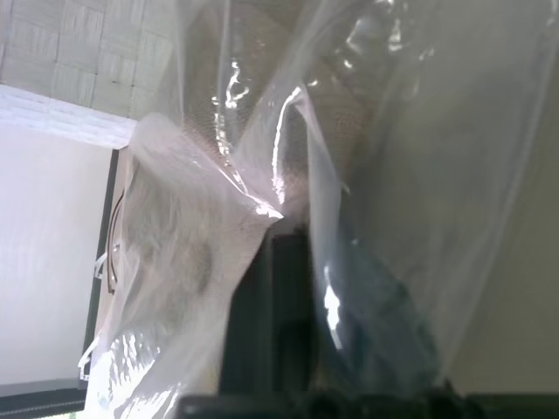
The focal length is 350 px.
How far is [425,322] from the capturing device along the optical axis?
89 mm

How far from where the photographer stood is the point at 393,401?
59 millimetres

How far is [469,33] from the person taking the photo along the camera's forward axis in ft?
0.421

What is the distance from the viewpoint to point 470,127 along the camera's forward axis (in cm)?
12.4

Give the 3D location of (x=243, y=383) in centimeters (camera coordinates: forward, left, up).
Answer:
(7.5, 0.8, -3.8)

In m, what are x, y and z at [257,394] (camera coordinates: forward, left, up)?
(0.067, 0.004, -0.036)

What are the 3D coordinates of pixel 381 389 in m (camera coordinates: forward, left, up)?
(0.052, -0.016, -0.027)

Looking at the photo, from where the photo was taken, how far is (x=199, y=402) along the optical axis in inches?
2.16

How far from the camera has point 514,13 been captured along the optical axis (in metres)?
0.114

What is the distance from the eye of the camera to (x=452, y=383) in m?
0.063

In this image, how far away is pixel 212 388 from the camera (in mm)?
100

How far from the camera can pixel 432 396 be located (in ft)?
0.164
